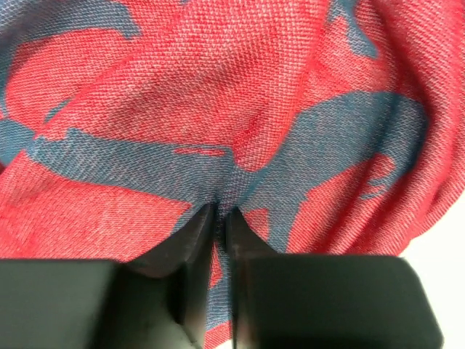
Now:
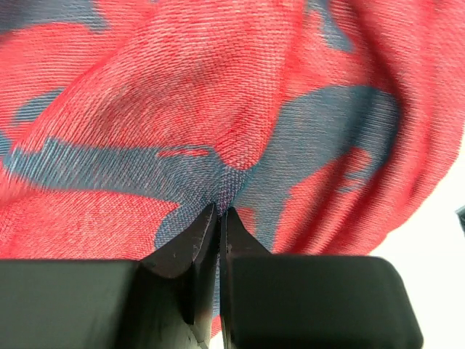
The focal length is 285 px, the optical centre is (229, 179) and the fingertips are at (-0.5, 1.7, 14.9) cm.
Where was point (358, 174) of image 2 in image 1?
[381, 181]
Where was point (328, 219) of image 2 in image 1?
[348, 225]
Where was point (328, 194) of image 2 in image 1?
[349, 200]
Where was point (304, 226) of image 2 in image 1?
[321, 231]
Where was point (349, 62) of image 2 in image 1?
[373, 68]
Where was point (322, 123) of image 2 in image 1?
[344, 128]
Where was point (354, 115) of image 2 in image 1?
[376, 121]
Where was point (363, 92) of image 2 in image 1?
[386, 98]
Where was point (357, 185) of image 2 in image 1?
[380, 191]
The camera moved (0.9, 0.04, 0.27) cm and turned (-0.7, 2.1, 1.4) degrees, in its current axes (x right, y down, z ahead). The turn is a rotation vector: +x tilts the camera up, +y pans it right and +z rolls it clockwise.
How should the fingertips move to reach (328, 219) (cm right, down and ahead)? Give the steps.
Match in image 1: (348, 225)
Lens distortion: small
Without the rotation = (348, 225) rotated by (0.7, -2.1, -1.4) degrees = (337, 218)
Disparity in x = 337 − 328 = 9 px, too small to triangulate
Estimated depth ≈ 16.9 cm
Right of the camera = (x − centre x) × depth ÷ focal length = (328 − 229) × 16.9 ÷ 285 = 5.9 cm
Down from the camera = (y − centre y) × depth ÷ focal length = (219 − 179) × 16.9 ÷ 285 = 2.4 cm
Offset = (right, down, depth) − fingertips = (5.9, 2.4, 16.9) − (-0.5, 1.7, 14.9) = (6.4, 0.7, 2.0) cm
Between the fingers? no
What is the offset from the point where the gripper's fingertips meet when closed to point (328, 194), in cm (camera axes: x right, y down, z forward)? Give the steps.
Match in image 1: (349, 200)
Lens distortion: small
Without the rotation = (349, 200) rotated by (0.7, -2.1, -1.4) degrees = (337, 193)
Disparity in x = 337 − 328 = 9 px, too small to triangulate
Estimated depth ≈ 16.6 cm
Right of the camera = (x − centre x) × depth ÷ focal length = (328 − 229) × 16.6 ÷ 285 = 5.8 cm
Down from the camera = (y − centre y) × depth ÷ focal length = (194 − 179) × 16.6 ÷ 285 = 0.9 cm
Offset = (right, down, depth) − fingertips = (5.8, 0.9, 16.6) − (-0.5, 1.7, 14.9) = (6.3, -0.8, 1.7) cm
Between the fingers? no
